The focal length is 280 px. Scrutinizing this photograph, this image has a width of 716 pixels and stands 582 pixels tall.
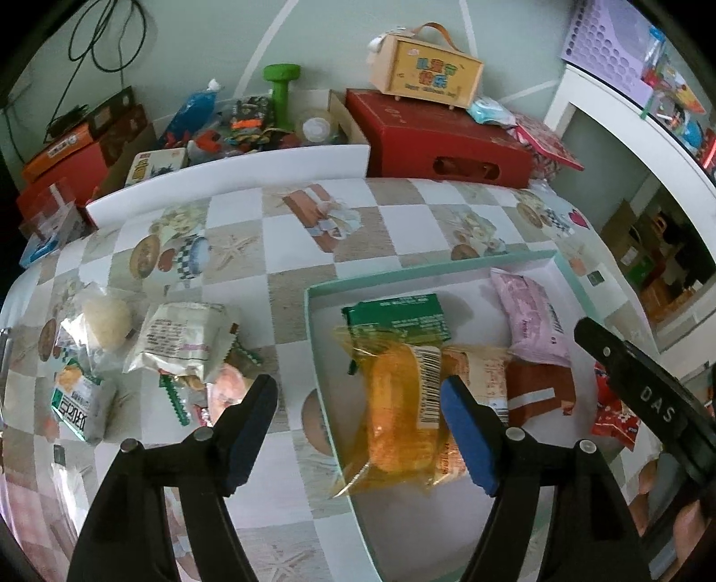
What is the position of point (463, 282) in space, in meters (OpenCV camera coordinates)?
(0.102, -0.025, 0.249)

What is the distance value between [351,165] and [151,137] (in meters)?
0.477

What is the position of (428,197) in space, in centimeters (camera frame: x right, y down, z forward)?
(8.6, -13.4, 30.6)

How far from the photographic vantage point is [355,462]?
5.59 inches

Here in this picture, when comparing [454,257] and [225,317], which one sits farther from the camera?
[454,257]

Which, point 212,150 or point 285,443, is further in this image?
point 212,150

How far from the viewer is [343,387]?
190mm

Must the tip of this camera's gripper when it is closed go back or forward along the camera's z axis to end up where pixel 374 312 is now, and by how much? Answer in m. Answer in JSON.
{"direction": "forward", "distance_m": 0.067}

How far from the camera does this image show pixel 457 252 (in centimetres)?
27.3

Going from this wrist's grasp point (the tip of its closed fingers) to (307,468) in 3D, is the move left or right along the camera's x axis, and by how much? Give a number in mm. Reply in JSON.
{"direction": "left", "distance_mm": 33}

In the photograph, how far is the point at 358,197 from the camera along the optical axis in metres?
0.288

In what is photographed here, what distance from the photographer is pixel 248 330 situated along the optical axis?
207mm

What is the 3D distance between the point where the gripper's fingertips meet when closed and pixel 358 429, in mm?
60

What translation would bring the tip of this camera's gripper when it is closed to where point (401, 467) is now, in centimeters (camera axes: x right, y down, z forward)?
(2.5, 5.4, 0.4)

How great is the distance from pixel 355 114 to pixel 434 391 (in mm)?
497

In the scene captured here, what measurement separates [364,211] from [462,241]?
112 mm

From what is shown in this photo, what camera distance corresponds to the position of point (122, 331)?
166mm

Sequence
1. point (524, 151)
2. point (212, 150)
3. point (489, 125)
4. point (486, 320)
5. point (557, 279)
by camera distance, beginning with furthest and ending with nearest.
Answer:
point (489, 125) > point (524, 151) > point (212, 150) > point (557, 279) > point (486, 320)

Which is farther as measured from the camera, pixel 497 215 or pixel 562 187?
pixel 562 187

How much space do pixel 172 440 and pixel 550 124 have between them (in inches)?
37.74

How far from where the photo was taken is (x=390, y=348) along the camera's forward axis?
16.0 centimetres

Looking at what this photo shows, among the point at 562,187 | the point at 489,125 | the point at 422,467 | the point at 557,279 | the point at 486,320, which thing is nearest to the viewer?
the point at 422,467

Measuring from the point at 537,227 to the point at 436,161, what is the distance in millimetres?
191

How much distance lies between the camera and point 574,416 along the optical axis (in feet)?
0.606

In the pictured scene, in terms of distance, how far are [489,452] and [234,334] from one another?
165 millimetres

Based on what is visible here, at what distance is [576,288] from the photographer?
243mm

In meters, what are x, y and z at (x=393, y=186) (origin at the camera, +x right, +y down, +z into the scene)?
(0.044, -0.147, 0.308)
